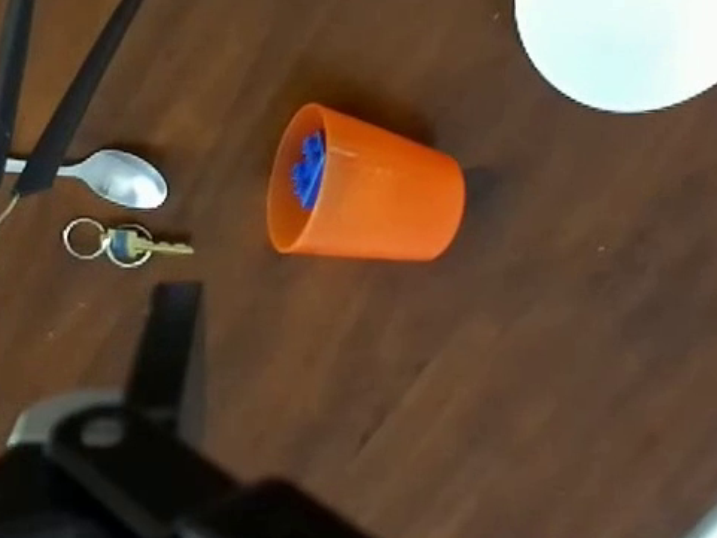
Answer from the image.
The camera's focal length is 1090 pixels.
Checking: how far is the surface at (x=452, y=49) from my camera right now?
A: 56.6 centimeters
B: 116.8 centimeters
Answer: A
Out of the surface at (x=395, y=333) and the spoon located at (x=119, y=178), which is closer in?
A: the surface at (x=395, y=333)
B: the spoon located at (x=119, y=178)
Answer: B
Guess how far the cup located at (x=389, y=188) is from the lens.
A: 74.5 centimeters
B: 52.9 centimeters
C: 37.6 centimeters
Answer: B
